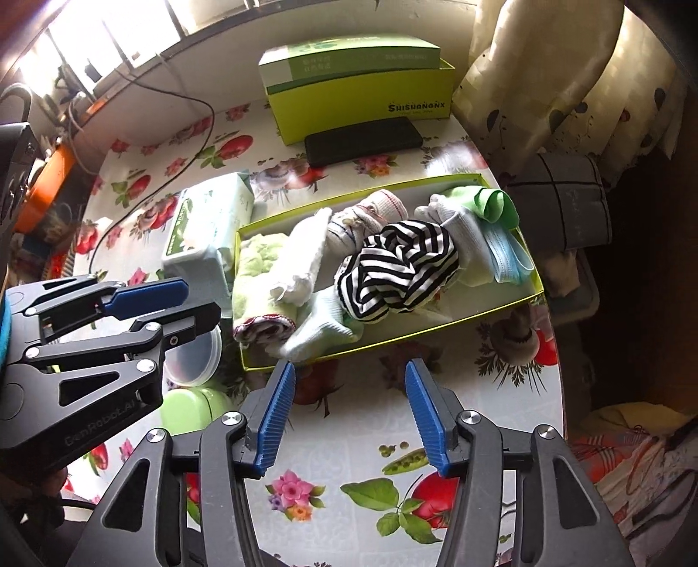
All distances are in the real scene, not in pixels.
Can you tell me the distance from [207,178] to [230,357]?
29.9cm

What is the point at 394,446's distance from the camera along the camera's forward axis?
0.681 ft

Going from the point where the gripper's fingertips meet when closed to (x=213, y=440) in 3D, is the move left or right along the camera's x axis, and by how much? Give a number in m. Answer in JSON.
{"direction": "left", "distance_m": 0.040}

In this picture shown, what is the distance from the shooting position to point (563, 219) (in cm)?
43.6

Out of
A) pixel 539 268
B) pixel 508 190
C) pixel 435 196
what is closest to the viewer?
pixel 435 196

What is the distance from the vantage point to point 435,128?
34.1 centimetres

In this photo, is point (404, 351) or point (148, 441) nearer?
point (148, 441)

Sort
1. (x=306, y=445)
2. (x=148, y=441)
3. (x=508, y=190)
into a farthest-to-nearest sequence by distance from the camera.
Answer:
1. (x=508, y=190)
2. (x=306, y=445)
3. (x=148, y=441)

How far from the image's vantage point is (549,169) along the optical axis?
43.3 cm

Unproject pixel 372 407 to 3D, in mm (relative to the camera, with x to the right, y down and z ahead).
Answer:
(21, 98, 223)

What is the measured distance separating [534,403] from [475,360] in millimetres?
80

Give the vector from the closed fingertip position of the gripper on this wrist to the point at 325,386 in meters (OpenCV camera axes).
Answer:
(-0.023, 0.045, 0.105)

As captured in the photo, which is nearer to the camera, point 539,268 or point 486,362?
point 486,362

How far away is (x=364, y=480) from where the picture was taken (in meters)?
0.20

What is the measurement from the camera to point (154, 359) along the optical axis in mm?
85

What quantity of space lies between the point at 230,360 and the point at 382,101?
39.3cm

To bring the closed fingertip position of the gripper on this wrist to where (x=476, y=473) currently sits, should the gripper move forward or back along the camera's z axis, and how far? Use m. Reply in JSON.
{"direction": "back", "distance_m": 0.078}

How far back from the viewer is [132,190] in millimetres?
401

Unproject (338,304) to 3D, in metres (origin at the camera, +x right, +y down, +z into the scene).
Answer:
(-0.008, 0.007, 0.217)

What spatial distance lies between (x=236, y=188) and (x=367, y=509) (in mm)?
355

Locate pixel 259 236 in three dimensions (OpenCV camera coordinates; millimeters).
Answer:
(-89, -60, 254)

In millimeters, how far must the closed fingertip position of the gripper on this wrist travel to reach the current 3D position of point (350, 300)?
83

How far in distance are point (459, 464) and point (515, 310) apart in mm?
223

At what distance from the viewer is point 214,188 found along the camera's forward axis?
0.845ft

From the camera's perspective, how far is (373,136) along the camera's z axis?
330mm

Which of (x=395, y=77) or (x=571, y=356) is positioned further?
(x=571, y=356)

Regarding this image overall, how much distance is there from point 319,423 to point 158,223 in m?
0.39
